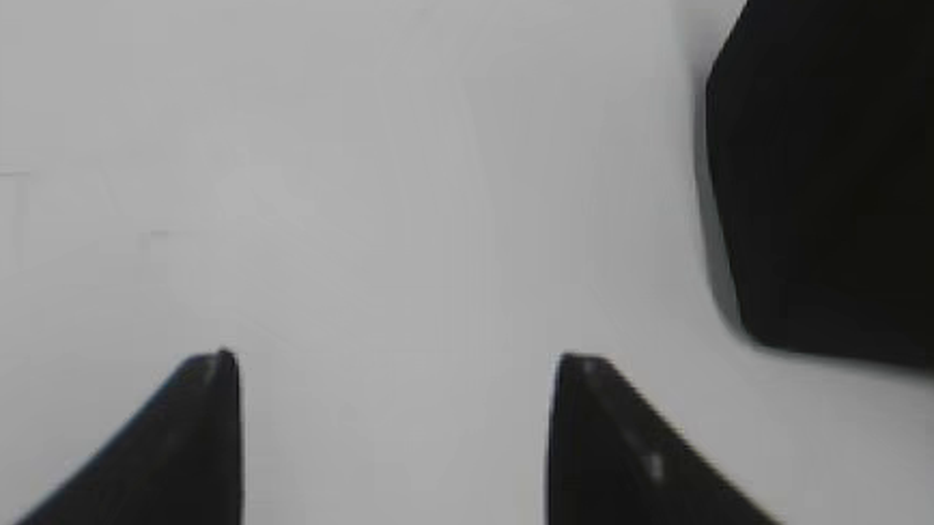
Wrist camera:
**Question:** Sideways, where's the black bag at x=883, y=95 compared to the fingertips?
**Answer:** right: 16.4 cm

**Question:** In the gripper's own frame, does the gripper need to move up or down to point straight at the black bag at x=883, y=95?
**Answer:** down

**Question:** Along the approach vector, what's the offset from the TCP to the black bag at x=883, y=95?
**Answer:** 23.8 cm

